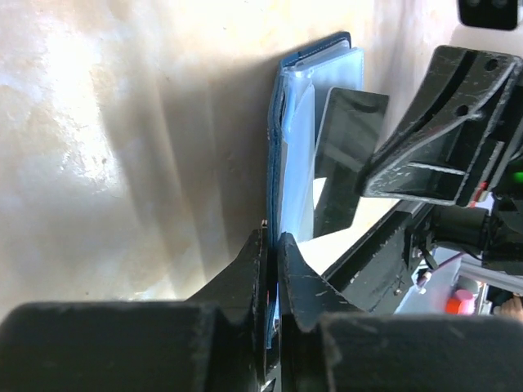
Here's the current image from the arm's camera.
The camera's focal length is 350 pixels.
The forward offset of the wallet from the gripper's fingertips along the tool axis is 84 millimetres.
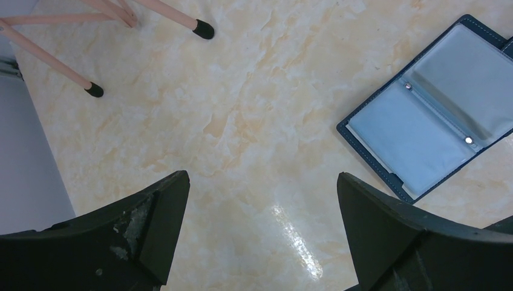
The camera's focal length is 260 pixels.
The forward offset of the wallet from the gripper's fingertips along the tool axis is 92 millimetres.
